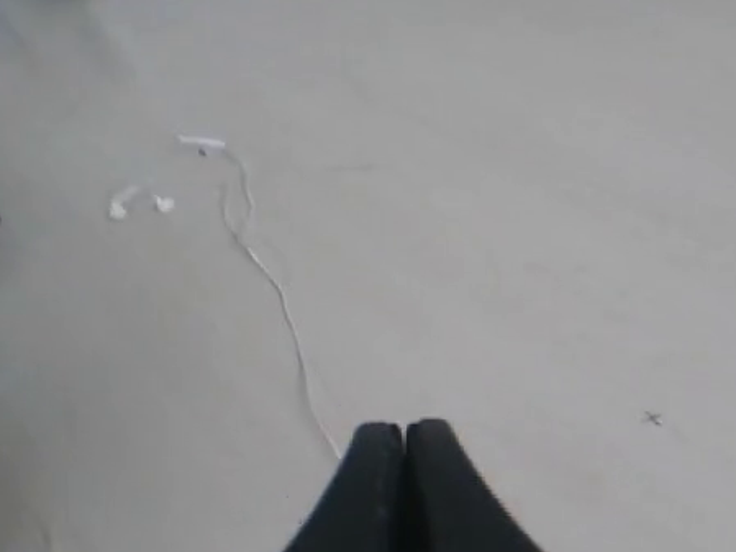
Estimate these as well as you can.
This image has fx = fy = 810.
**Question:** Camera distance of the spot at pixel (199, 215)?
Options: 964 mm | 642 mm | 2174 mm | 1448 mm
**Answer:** 642 mm

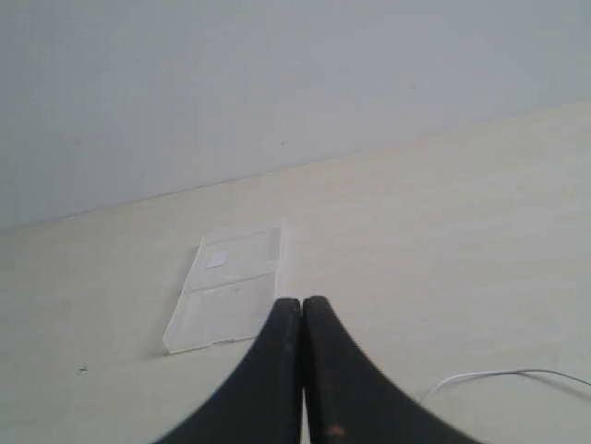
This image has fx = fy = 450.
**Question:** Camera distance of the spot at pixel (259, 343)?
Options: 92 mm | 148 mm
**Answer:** 92 mm

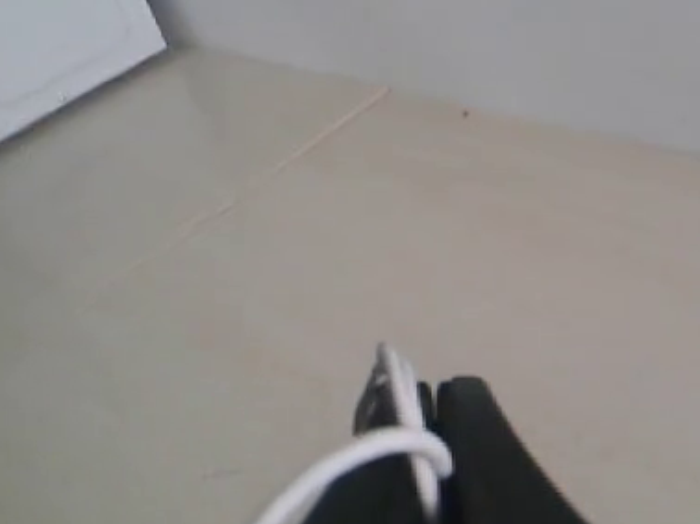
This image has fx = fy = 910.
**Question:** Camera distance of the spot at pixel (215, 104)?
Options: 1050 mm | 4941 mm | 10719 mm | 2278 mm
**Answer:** 1050 mm

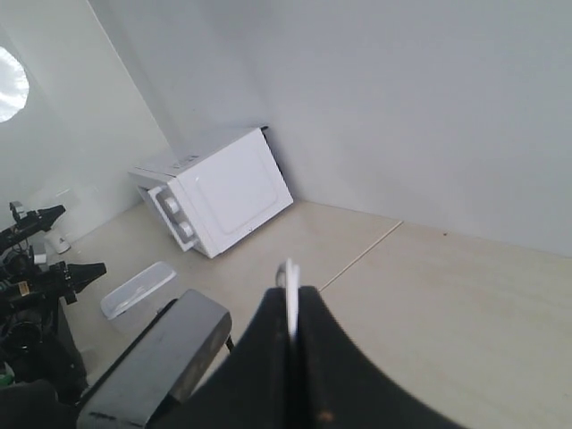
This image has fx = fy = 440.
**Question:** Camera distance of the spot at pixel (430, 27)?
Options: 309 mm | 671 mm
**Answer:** 671 mm

